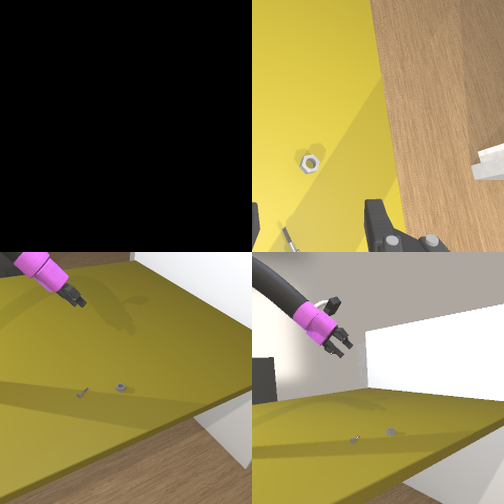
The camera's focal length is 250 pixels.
Question: Give me the depth of the bolt at (x=290, y=243). Answer in a sentence.
Answer: The scene depth at the bolt at (x=290, y=243) is 32.3cm.

Question: From where this photo was taken, how far away is the nut at (x=312, y=160)? Answer in a sentence.
Answer: Looking through the camera, the nut at (x=312, y=160) is about 38.5cm away.

Question: Which is the far one, the spot at (x=281, y=138) or the spot at (x=446, y=117)? Answer in a sentence.
Answer: Checking the spot at (x=281, y=138) against the spot at (x=446, y=117), the farther from the camera turns out to be the spot at (x=446, y=117).

Question: How much more remote from the camera is the spot at (x=497, y=69) than the spot at (x=425, y=54)? Answer in a sentence.
Answer: The depth of the spot at (x=497, y=69) exceeds that of the spot at (x=425, y=54) by 45.3cm.

Question: distance from camera to the spot at (x=283, y=69)? Answer in a sentence.
Answer: Looking through the camera, the spot at (x=283, y=69) is about 42.1cm away.

Question: Find the distance between the spot at (x=361, y=219) and the camera. Answer in a sentence.
Answer: The range from the camera to the spot at (x=361, y=219) is 40.2cm.

